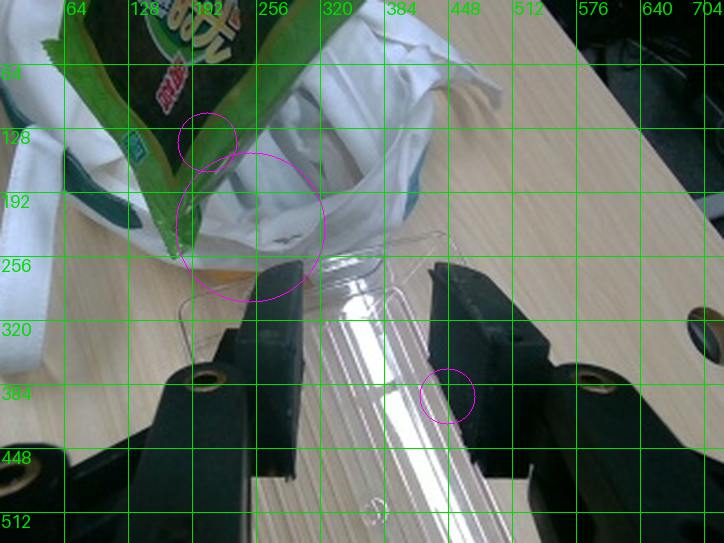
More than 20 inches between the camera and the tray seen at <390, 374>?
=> No
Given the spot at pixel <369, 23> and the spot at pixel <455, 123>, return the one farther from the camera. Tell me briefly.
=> The spot at pixel <455, 123> is farther.
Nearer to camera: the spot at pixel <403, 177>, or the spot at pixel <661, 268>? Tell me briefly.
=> Pretty sure it's the spot at pixel <403, 177>.
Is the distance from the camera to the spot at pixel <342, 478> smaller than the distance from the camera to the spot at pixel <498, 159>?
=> Yes
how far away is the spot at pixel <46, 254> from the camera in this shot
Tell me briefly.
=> Around 9 inches.
